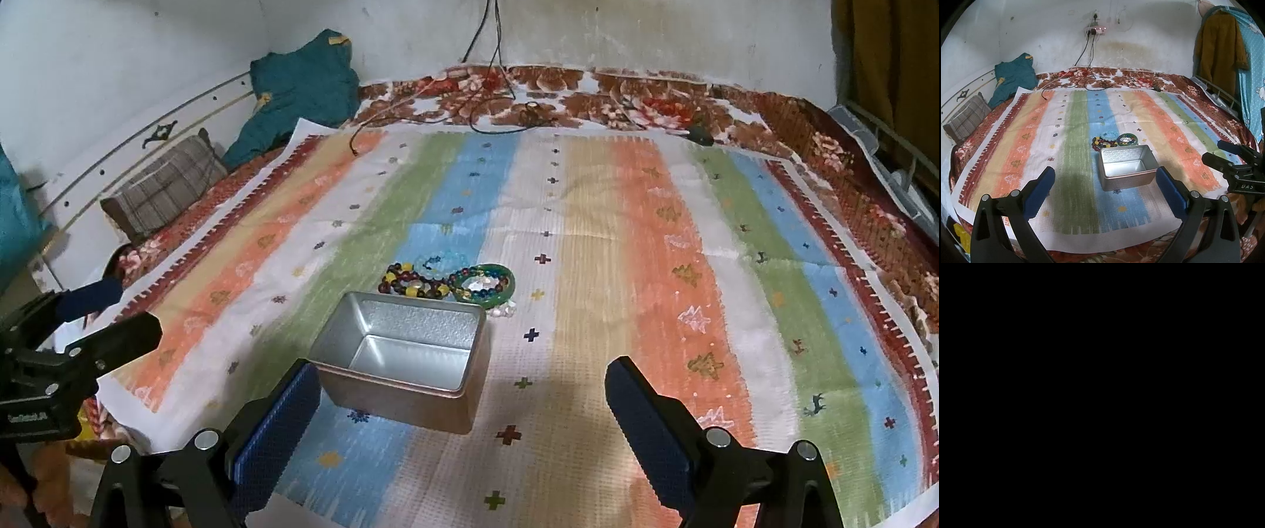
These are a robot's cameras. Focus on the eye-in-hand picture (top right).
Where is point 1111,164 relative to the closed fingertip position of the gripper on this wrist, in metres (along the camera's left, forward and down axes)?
(-0.018, 0.231, 0.057)

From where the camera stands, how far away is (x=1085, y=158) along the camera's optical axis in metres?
0.38

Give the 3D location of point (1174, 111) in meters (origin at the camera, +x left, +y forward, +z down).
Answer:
(-0.427, 0.675, -0.137)

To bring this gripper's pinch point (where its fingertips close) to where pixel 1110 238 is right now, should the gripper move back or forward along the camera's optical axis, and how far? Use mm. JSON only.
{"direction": "forward", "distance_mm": 57}

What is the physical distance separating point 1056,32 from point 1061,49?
0.571 ft

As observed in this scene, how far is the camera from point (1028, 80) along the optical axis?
78.0 cm

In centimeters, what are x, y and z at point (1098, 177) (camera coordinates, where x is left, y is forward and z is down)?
(1.9, 33.1, 12.1)

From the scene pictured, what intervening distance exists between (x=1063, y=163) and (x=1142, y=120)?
394mm

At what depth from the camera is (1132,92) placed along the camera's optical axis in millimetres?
827

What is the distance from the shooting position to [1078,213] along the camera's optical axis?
0.785 feet

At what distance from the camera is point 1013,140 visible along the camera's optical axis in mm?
408

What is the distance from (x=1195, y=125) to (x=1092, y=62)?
983 mm

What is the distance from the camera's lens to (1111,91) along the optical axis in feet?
2.62

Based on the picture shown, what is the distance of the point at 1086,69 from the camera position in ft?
3.35

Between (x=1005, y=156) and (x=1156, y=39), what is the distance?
4.712ft

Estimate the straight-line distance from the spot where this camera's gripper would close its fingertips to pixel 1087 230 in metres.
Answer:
0.19

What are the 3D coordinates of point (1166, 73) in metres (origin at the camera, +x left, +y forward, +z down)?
(-0.658, 1.120, -0.651)

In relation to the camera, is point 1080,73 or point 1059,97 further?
point 1080,73

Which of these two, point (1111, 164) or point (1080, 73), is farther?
point (1080, 73)

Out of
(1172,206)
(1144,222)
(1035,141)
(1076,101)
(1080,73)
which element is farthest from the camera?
(1080,73)

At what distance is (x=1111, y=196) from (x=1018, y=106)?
2.374 feet

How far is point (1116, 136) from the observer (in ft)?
1.55

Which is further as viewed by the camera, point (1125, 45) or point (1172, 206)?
point (1125, 45)

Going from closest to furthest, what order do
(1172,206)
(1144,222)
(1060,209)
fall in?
(1172,206) → (1144,222) → (1060,209)

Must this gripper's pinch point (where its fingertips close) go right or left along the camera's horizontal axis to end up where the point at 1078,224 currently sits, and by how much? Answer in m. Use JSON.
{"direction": "left", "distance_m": 0.060}

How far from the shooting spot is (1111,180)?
0.27 m

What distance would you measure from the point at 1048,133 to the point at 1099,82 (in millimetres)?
639
